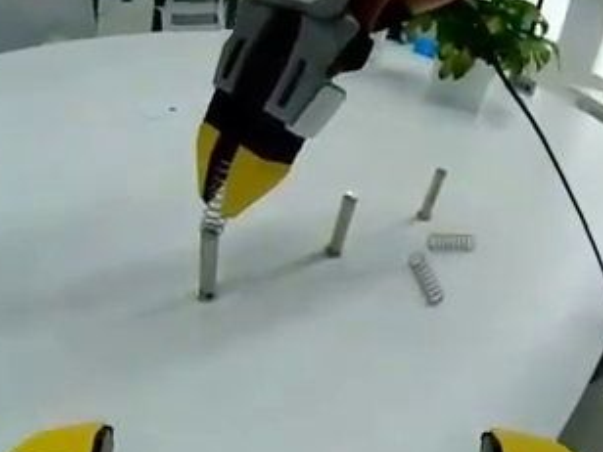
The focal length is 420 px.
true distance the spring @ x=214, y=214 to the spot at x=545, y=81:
581.0 centimeters
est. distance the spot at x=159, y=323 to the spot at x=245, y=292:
6.8 centimeters
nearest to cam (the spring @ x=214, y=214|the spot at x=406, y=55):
the spring @ x=214, y=214
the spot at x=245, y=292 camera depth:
29.9 centimeters
